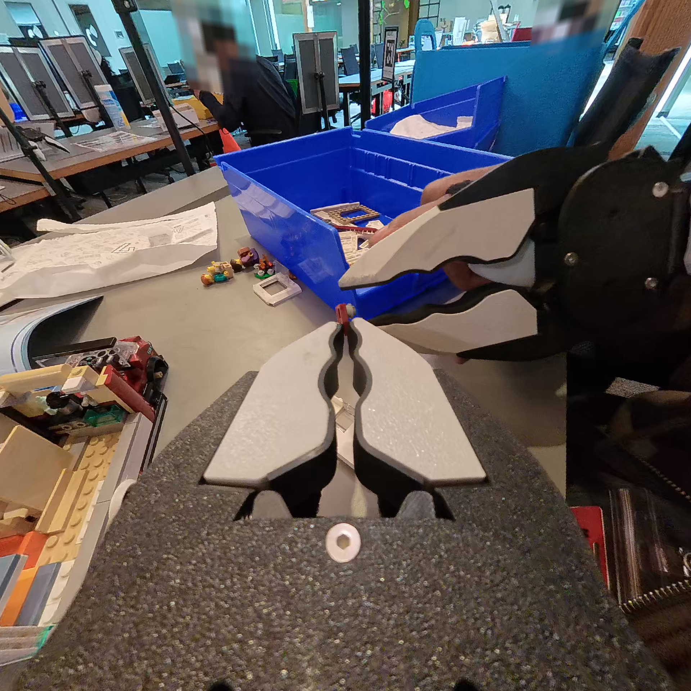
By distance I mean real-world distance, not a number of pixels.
**Question:** How far is the spot at (370,208) away from the spot at (676,25)? Tell me briefly.
**Answer:** Straight line: 1419 mm.

**Question:** Calculate the distance from the spot at (492,126) to the spot at (484,154). Tell me briefly.
**Answer:** About 470 mm.

**Question:** Depth of the spot at (484,154) from the viewer? Tell me briefly.
**Answer:** 287 mm.

**Question:** how far away is the spot at (643,435) from the spot at (196,420)
Tell me briefly.
**Answer:** About 249 mm apart.

